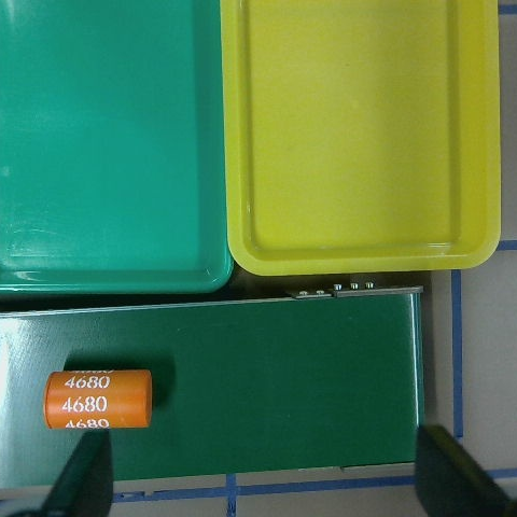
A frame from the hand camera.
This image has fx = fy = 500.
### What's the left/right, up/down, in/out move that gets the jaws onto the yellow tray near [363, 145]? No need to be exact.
right 5 in, up 6 in, forward 14 in

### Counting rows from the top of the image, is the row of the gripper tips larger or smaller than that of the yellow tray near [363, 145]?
larger

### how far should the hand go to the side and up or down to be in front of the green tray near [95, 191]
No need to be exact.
left 5 in, up 4 in

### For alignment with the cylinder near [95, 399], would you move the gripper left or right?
left

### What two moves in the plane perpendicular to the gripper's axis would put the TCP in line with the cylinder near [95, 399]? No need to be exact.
left 5 in, down 3 in

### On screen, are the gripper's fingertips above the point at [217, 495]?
yes

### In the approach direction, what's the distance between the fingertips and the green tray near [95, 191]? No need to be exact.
14 in

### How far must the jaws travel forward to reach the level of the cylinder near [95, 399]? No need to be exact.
10 in

